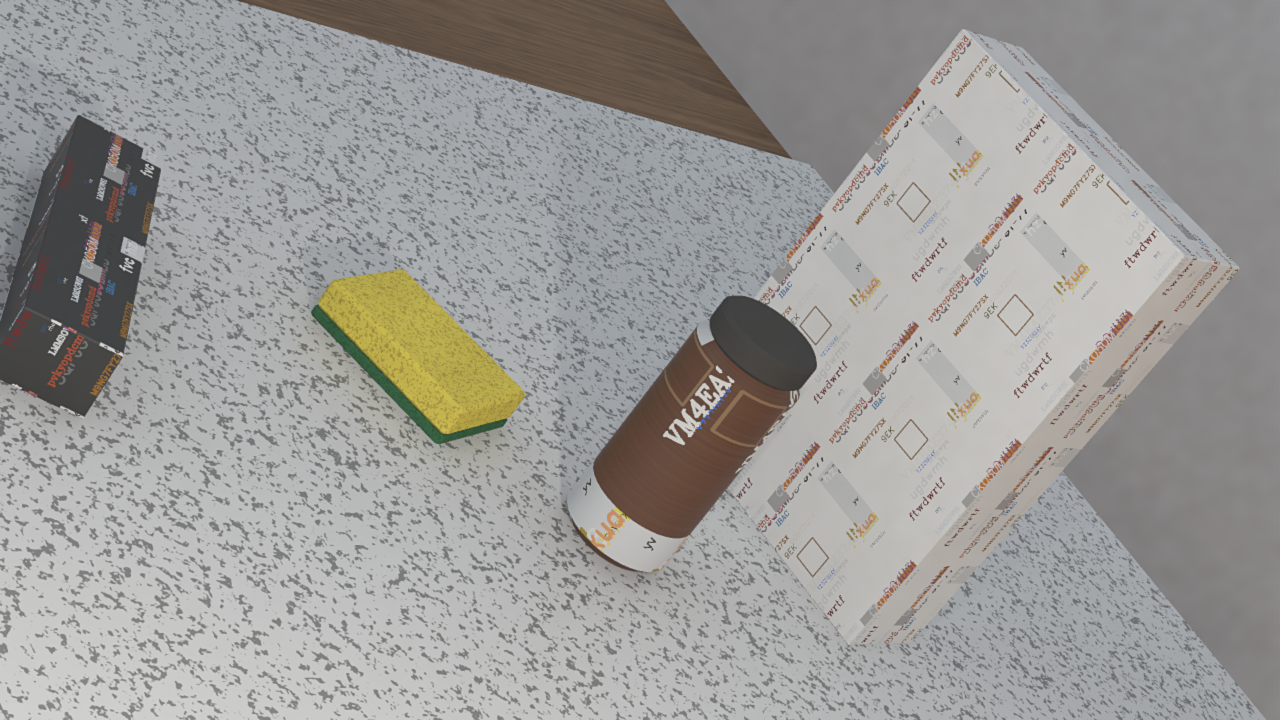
Which is the far one, pixel (986,448) or the box at (79,268)? Answer: Pixel (986,448)
Can you tell how far the sponge at (418,354) is from the camera? Round it. Answer: 1.2 metres
Tell me how far into the scene the jar at (691,434) sits, measured from the camera. Round it. Answer: 1.2 metres
